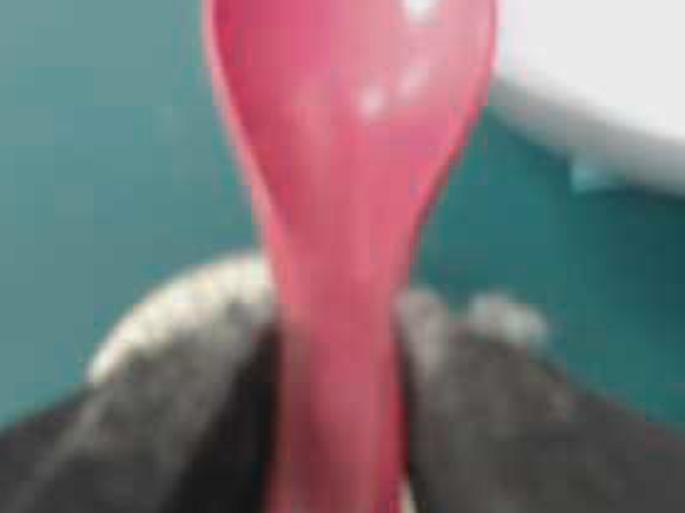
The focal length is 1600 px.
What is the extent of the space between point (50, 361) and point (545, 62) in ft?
0.375

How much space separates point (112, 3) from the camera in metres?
0.360

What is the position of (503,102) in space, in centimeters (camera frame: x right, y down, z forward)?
(2.7, -2.6, 26.7)

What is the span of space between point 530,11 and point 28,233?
112mm

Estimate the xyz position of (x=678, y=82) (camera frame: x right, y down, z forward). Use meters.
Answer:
(0.068, -0.035, 0.322)

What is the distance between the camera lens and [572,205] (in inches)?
12.53

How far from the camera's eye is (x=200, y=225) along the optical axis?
323 mm

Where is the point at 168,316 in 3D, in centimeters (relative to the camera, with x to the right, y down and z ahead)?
(-3.0, 1.1, 28.0)

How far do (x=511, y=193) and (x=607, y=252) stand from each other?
23 mm

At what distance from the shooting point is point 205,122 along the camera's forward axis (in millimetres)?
338

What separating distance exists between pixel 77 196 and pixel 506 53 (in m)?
0.092

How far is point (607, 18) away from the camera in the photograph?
13.09 inches

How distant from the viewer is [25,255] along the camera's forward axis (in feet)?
1.054

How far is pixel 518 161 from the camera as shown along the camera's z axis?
32.6cm

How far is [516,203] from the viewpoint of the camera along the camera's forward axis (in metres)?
0.320

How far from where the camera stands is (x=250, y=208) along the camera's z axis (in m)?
0.325
